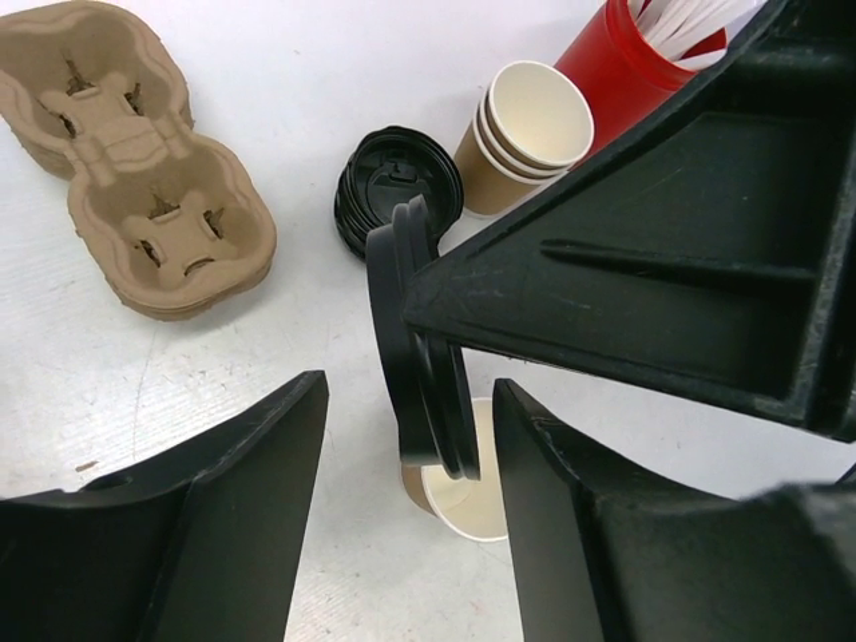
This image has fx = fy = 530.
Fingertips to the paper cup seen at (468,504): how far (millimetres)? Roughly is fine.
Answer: 258 millimeters
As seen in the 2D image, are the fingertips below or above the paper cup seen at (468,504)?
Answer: Above
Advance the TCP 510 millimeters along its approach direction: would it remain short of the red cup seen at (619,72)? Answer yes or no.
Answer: No
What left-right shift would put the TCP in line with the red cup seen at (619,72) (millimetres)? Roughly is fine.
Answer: Right by 157 millimeters
